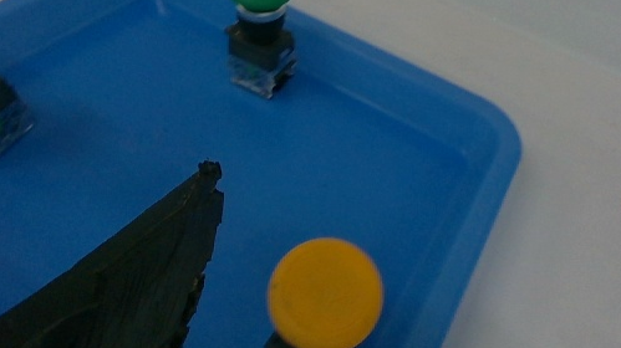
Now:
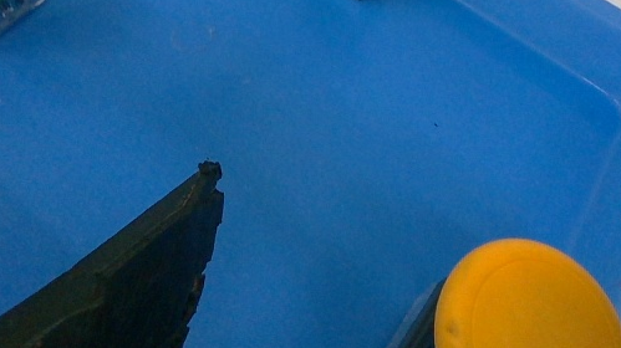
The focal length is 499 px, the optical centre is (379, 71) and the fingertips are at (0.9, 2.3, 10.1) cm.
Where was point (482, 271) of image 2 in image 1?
[297, 255]
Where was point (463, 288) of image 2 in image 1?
[285, 264]
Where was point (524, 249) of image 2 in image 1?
[326, 242]
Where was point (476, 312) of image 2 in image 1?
[289, 276]
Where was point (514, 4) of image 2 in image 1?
[385, 90]
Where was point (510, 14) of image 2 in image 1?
[385, 98]
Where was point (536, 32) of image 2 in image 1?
[406, 110]
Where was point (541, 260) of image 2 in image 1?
[333, 247]
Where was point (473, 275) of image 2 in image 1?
[292, 257]
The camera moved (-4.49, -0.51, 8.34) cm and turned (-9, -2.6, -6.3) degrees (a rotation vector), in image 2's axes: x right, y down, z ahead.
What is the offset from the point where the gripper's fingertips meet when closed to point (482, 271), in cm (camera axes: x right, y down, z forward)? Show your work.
In image 1: (297, 255)
Lens distortion: small
Corrected for the turn = (297, 255) rotated by (9, 2.6, 6.3) degrees = (309, 161)
Disparity in x = 309 - 482 = -173 px
Pixels from centre = 309 - 379 = -70 px
Depth = (focal length × move right - pixels from centre × move ahead) / disparity = (499 × (-4.49) - (-70) × 8.34) / (-173) = (-2240.51 - (-583.8)) / (-173) = -1656.71 / (-173) = 9.6 cm
Right of the camera = (x - centre x) × depth / focal length = (482 - 379) × 9.6 / 499 = 2.0 cm
Down from the camera = (y - centre y) × depth / focal length = (271 - 71) × 9.6 / 499 = 3.8 cm
Offset = (right, down, depth) - fingertips = (2.0, 3.8, 9.6) - (0.9, 2.3, 10.1) = (1.1, 1.5, -0.5) cm
Between the fingers? maybe
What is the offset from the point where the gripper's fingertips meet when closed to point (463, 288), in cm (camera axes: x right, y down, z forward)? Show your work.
In image 1: (285, 264)
Lens distortion: small
Corrected for the turn = (285, 264) rotated by (9, 2.6, 6.3) degrees = (297, 168)
Disparity in x = 297 - 463 = -166 px
Pixels from centre = 297 - 379 = -82 px
Depth = (focal length × move right - pixels from centre × move ahead) / disparity = (499 × (-4.49) - (-82) × 8.34) / (-166) = (-2240.51 - (-683.88)) / (-166) = -1556.63 / (-166) = 9.4 cm
Right of the camera = (x - centre x) × depth / focal length = (463 - 379) × 9.4 / 499 = 1.6 cm
Down from the camera = (y - centre y) × depth / focal length = (288 - 71) × 9.4 / 499 = 4.1 cm
Offset = (right, down, depth) - fingertips = (1.6, 4.1, 9.4) - (0.9, 2.3, 10.1) = (0.7, 1.8, -0.7) cm
Between the fingers? maybe
